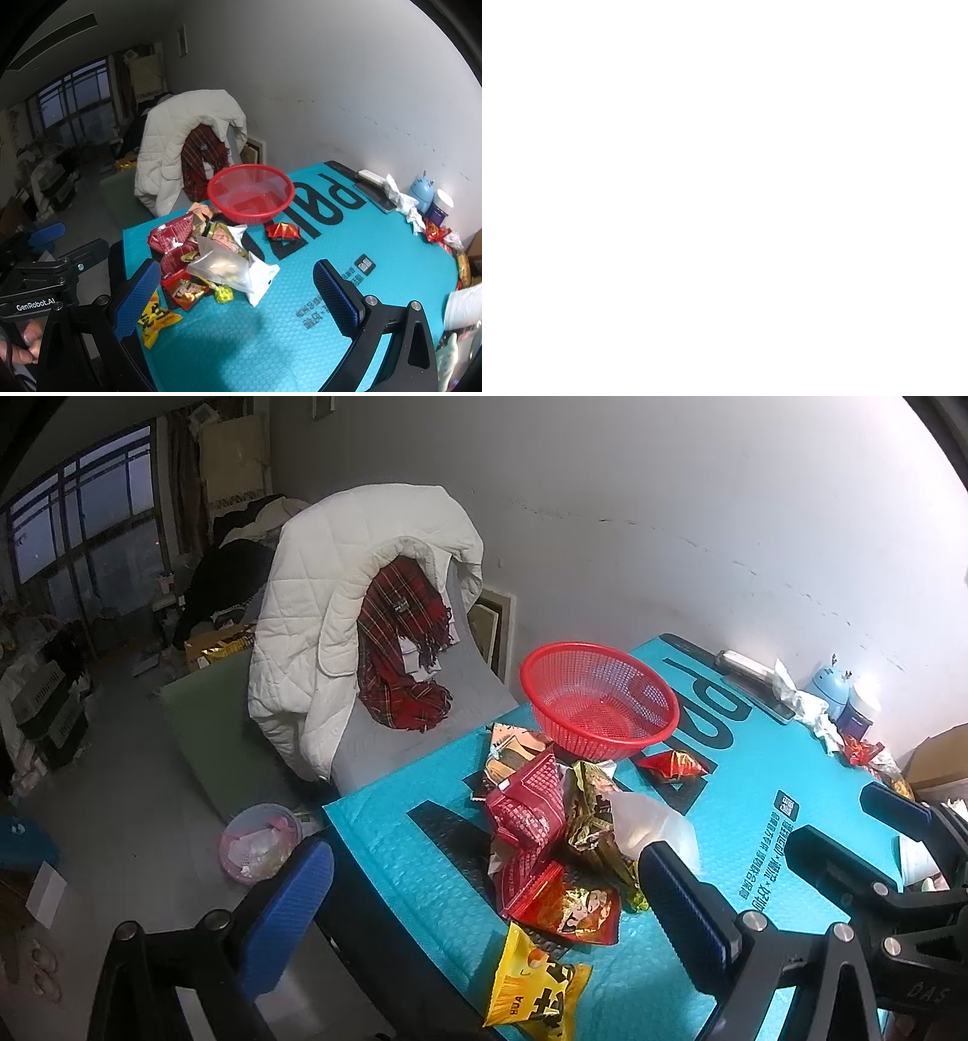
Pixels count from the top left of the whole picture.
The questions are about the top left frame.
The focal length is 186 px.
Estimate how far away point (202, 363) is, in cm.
17.4
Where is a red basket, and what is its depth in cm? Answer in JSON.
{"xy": [252, 193], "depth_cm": 45.3}
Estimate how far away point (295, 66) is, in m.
0.576
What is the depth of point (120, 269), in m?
0.292
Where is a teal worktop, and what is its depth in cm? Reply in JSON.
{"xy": [271, 347], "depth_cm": 19.1}
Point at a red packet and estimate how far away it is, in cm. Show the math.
Location: (283, 231)
Endpoints: (266, 231), (299, 231)
Size in pixels = 299 − 266 = 33 px
True size ≈ 6.0 cm
Depth = focal length × true size ÷ size in pixels = 186 × 6.0 ÷ 33 = 33.8 cm
